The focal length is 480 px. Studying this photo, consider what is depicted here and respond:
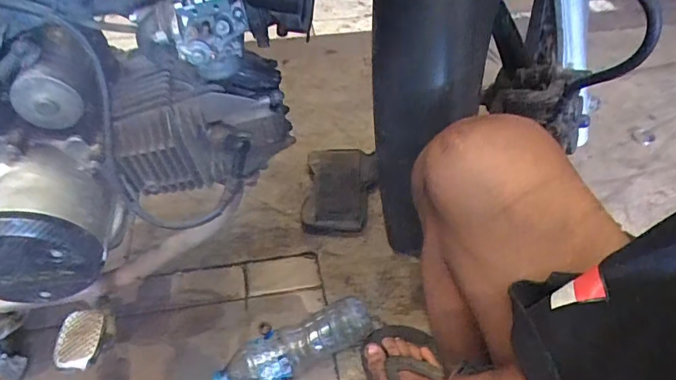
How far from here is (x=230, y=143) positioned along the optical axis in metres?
0.535

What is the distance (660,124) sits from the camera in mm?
1072

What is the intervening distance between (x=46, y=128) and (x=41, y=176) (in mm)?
53

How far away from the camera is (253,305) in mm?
783

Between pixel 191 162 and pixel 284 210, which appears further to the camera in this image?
pixel 284 210

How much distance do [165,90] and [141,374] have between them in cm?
43.5

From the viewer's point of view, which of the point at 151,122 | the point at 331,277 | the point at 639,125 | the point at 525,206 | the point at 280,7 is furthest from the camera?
the point at 639,125

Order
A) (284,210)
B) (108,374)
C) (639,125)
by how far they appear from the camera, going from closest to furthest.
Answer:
1. (108,374)
2. (284,210)
3. (639,125)

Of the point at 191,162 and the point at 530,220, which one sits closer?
the point at 530,220

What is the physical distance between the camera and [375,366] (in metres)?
0.667

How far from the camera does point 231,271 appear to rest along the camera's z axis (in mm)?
839

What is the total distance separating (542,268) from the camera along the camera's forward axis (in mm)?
302

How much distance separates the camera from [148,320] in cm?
76.6

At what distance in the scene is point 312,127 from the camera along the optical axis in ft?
3.647

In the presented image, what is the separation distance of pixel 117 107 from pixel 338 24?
4.469 feet

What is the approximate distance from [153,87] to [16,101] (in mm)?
129

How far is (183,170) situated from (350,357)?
0.382 m

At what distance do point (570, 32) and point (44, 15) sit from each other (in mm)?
510

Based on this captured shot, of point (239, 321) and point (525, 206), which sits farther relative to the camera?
point (239, 321)

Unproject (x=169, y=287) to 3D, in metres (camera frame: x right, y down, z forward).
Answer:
(-0.287, 0.165, 0.807)

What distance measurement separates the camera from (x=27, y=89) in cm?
43.9

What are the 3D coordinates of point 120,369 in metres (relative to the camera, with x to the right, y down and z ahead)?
(-0.326, 0.269, 0.713)

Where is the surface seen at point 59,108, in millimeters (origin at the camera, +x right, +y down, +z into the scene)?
(-267, -78, 456)
